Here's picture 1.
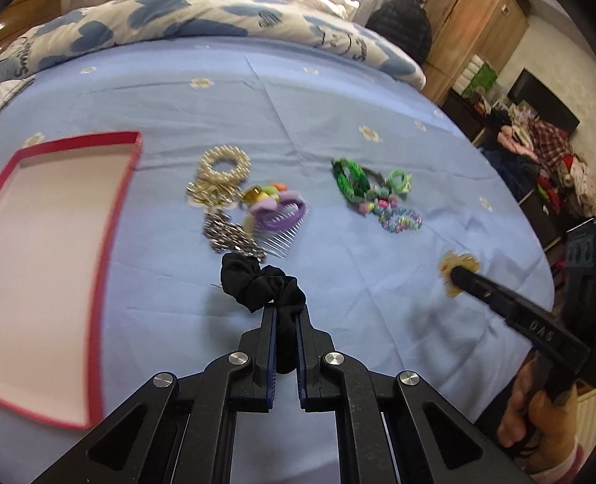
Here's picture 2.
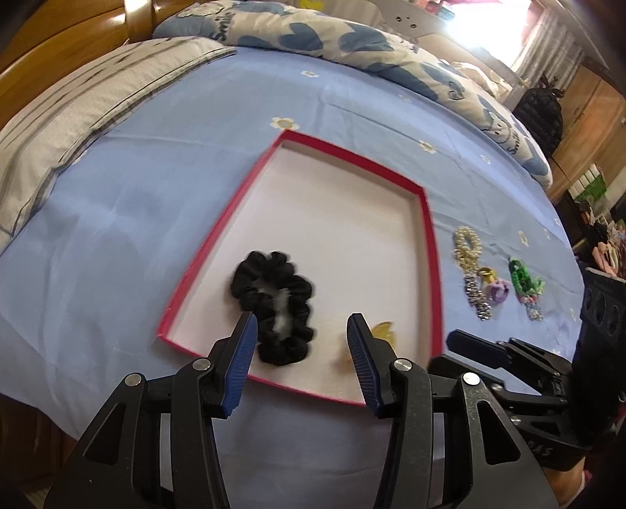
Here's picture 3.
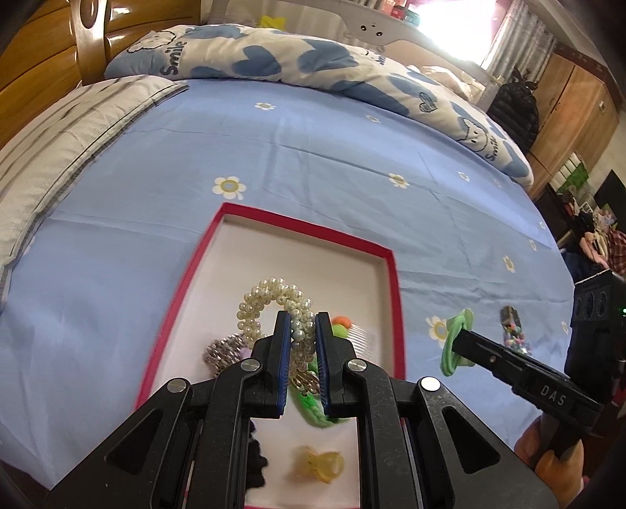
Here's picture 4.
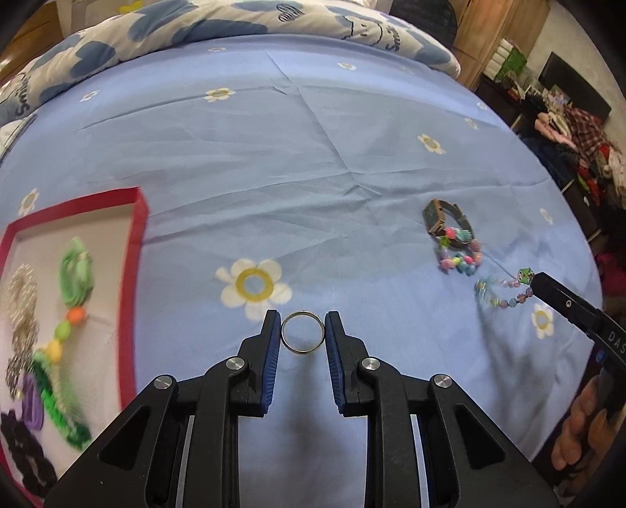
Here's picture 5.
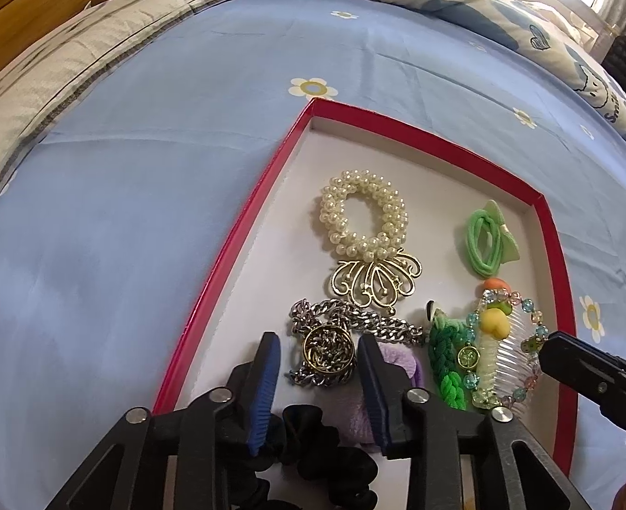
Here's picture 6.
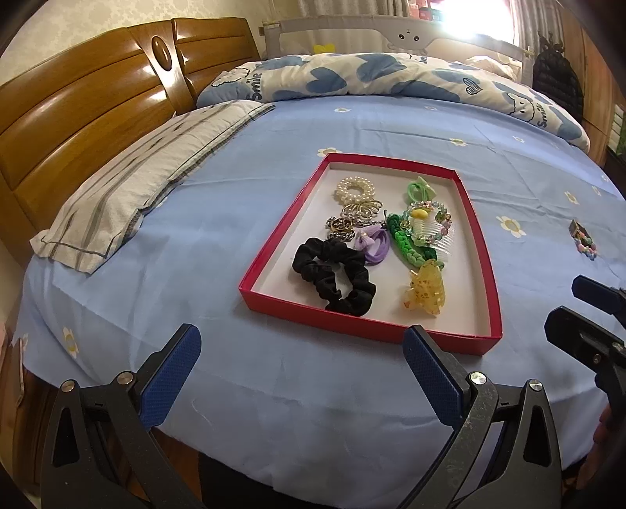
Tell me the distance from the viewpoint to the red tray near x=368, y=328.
The image puts the red tray near x=368, y=328 at a depth of 6.4 inches.
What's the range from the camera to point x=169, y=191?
The scene depth at point x=169, y=191 is 15.9 inches.
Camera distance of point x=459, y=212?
The image puts point x=459, y=212 at a depth of 10.6 inches.
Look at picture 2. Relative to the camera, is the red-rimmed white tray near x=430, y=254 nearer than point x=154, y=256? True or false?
False
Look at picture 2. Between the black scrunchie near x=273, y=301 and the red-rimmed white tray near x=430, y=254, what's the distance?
Measured point to point, the black scrunchie near x=273, y=301 and the red-rimmed white tray near x=430, y=254 are 7.2 inches apart.
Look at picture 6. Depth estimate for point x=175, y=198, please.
The z-distance from the camera to point x=175, y=198 is 15.1 inches.
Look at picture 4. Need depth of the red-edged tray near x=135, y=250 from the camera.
The image puts the red-edged tray near x=135, y=250 at a depth of 5.7 inches.
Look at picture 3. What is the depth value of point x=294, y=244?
The distance between the lens and point x=294, y=244 is 11.2 inches.
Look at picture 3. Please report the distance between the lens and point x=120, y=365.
Seen from the camera, point x=120, y=365 lies at a depth of 6.0 inches.
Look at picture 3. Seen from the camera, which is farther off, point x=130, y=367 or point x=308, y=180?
As for point x=130, y=367 and point x=308, y=180, the farther away is point x=308, y=180.
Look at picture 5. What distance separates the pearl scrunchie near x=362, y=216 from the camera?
The range from the camera to the pearl scrunchie near x=362, y=216 is 6.8 inches.
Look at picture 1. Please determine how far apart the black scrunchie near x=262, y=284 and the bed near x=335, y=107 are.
From the black scrunchie near x=262, y=284 to the bed near x=335, y=107 it is 17.8 inches.
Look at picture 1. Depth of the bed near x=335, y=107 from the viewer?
The estimated depth of the bed near x=335, y=107 from the camera is 17.7 inches.
